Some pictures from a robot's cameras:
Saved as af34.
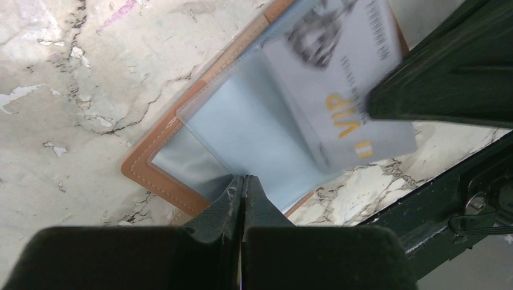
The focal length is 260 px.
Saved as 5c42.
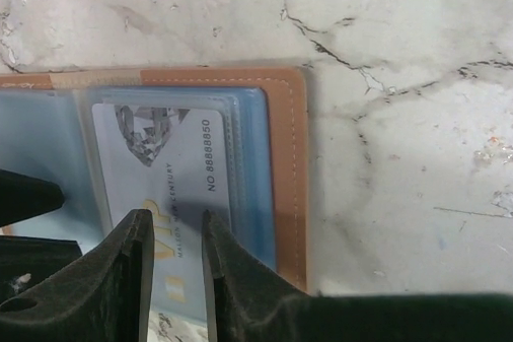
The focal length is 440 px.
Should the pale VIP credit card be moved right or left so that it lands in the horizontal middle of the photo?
Right
